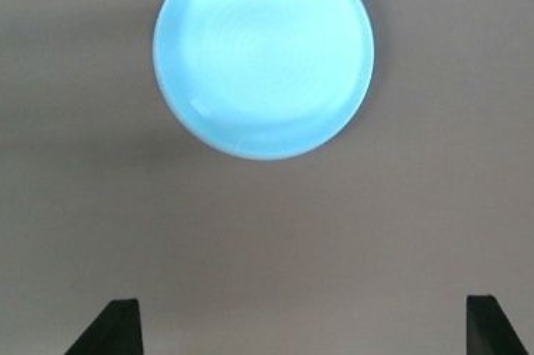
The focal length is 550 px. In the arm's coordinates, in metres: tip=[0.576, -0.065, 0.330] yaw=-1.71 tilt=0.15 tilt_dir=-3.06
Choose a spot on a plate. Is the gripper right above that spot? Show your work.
Plate: pixel (266, 46)
Where the gripper would land: (311, 76)
Offset right in the image ≈ -0.039 m
Offset up in the image ≈ 0.028 m
Image right, in the arm's axes = (cos(yaw), sin(yaw)) = (cos(-1.71), sin(-1.71)) = (-0.139, -0.990)
Image up, in the arm's axes = (-sin(yaw), cos(yaw)) = (0.990, -0.139)
Move = offset right × image right + offset up × image up = -0.039 × (-0.139, -0.990) + 0.028 × (0.990, -0.139) = (0.033, 0.035) m
Goal = tip + move = (0.576, -0.065) + (0.033, 0.035) = (0.609, -0.030) m
Length of the move = √(0.033² + 0.035²) = 0.048 m
Lined up (within 0.02 m)? 0.048 ≥ 0.02, so no
